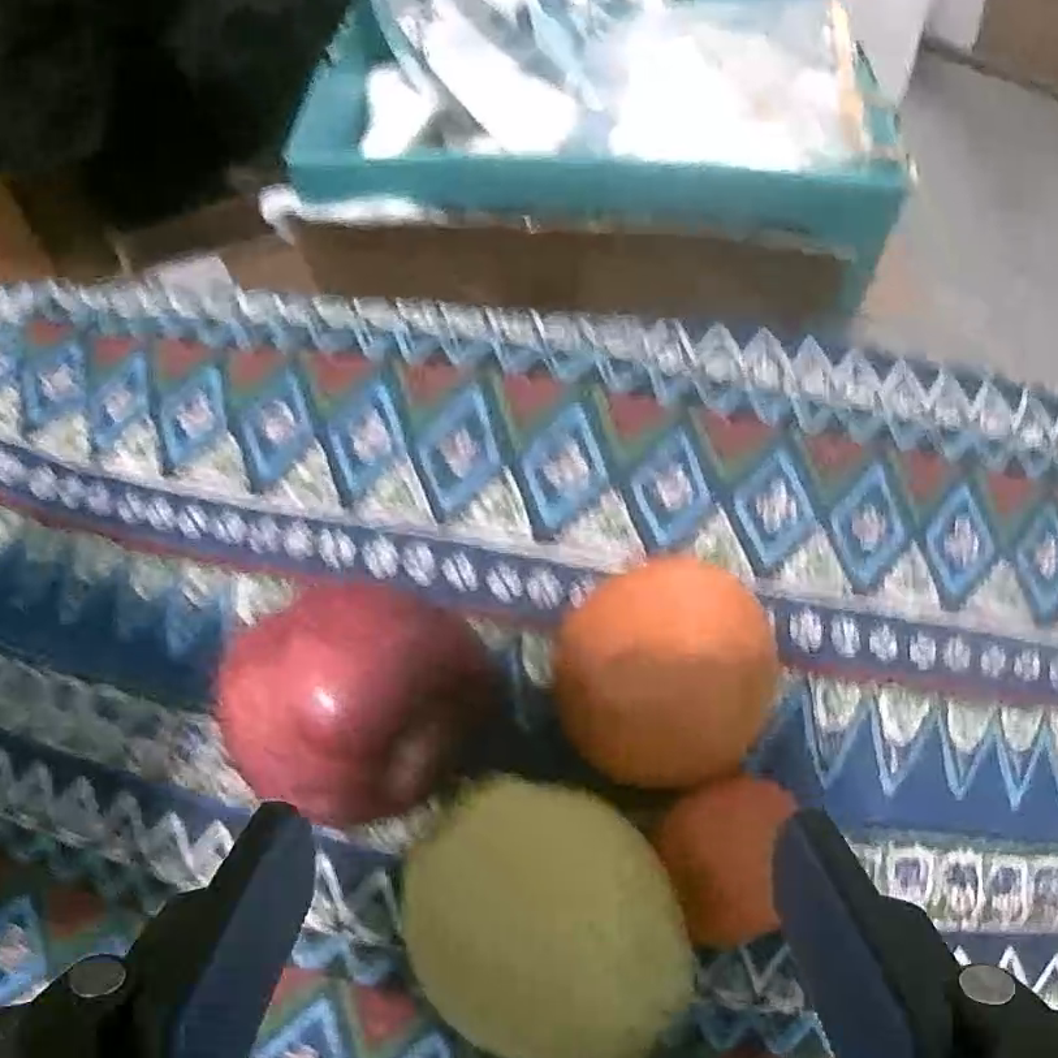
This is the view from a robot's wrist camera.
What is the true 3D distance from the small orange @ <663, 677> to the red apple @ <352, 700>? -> 7.7 cm.
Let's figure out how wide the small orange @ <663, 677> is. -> 5.8 cm.
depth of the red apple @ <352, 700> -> 18.6 cm.
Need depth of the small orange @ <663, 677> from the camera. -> 20.0 cm.
